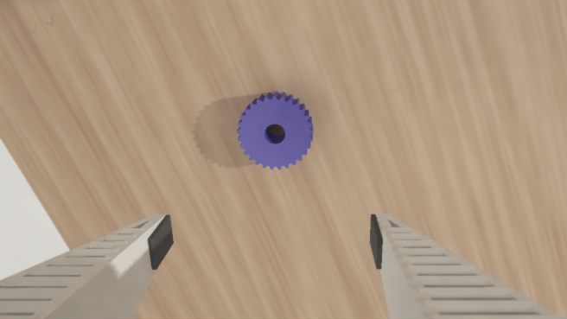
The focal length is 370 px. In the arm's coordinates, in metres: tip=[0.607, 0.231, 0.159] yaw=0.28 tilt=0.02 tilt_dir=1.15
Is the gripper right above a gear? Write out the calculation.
Gear: at (269, 143)
Spot straight below the gripper: (286, 149)
Gap right in the image ≈ -0.008 m
Gap up in the image ≈ 0.003 m
Image right, in the arm's axes = (cos(yaw), sin(yaw)) = (cos(0.28), sin(0.28)) = (0.961, 0.276)
Image up, in the arm's axes = (-sin(yaw), cos(yaw)) = (-0.276, 0.961)
Move = gap right * image right + gap up * image up = -0.008 * (0.961, 0.276) + 0.003 * (-0.276, 0.961) = (-0.009, 0.001) m
Goal = tip + move = (0.607, 0.231) + (-0.009, 0.001) = (0.598, 0.232) m
Distance to move = sqrt((-0.009)^2 + 0.001^2) = 0.009 m
Lined up (within 0.02 m)? 0.009 < 0.02, so yes
